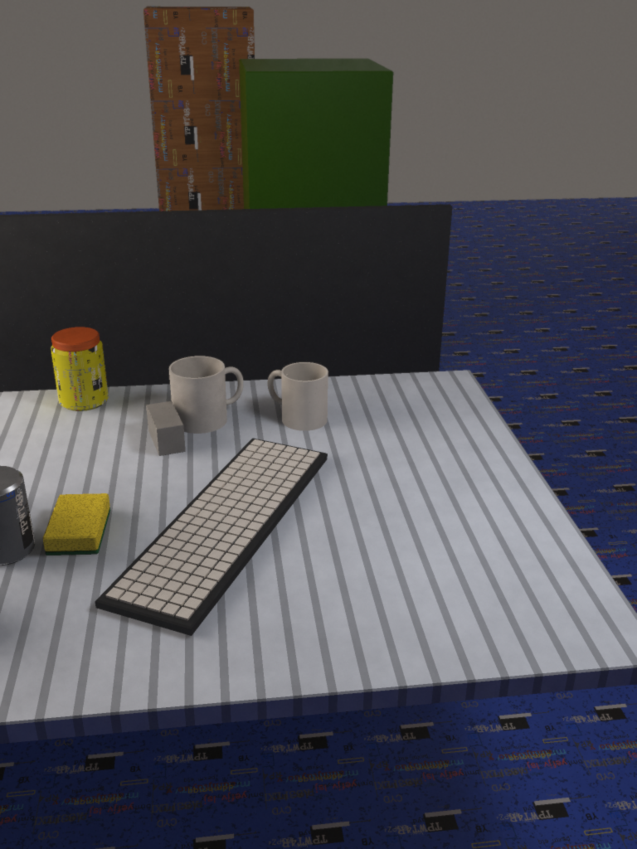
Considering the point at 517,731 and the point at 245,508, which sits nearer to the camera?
the point at 245,508

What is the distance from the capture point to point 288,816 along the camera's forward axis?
1.59m

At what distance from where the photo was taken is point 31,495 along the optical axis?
4.089 ft

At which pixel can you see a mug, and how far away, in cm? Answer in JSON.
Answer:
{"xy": [302, 395], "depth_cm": 139.7}

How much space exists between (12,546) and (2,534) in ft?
0.08

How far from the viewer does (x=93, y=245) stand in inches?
66.57

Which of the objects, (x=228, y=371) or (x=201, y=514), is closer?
(x=201, y=514)

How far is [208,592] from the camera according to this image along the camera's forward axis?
103.0 cm

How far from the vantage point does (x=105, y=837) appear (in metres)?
1.55

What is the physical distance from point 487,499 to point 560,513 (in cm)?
10.4

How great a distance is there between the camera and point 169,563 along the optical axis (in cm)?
108.0

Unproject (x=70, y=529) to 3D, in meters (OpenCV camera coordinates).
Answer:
(-0.324, 0.137, 1.123)

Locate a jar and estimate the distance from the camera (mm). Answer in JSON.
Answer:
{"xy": [79, 369], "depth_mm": 1441}

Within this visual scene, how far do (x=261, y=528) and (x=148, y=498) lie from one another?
19.3 centimetres

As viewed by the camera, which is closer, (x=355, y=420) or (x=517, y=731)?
(x=355, y=420)

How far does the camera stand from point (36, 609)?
40.37 inches

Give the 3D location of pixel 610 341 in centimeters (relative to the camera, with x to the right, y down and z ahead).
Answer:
(124.6, -35.5, 365.3)

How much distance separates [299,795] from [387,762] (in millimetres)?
192

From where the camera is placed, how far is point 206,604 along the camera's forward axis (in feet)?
3.33
